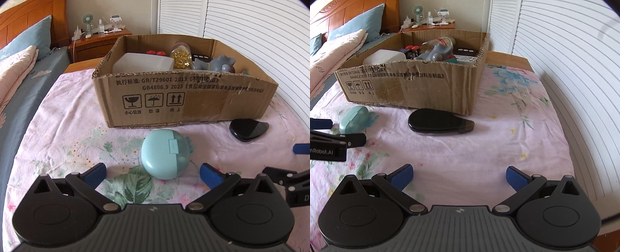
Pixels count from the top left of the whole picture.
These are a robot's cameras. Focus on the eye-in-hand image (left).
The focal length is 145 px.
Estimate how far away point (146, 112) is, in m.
0.17
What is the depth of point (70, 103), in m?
0.23
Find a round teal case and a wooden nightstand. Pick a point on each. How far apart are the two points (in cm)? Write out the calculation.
Round teal case: at (165, 153), depth ~ 13.9 cm
Wooden nightstand: at (97, 41), depth ~ 81.9 cm
Offset in the image plane ~ 75.8 cm
Depth offset = 81.9 - 13.9 = 68.0 cm
Distance = sqrt(offset in the image plane**2 + depth offset**2) = sqrt(75.8**2 + 68.0**2) = 101.8 cm
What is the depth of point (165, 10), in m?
0.92
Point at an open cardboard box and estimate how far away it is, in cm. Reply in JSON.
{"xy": [193, 99], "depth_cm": 15.8}
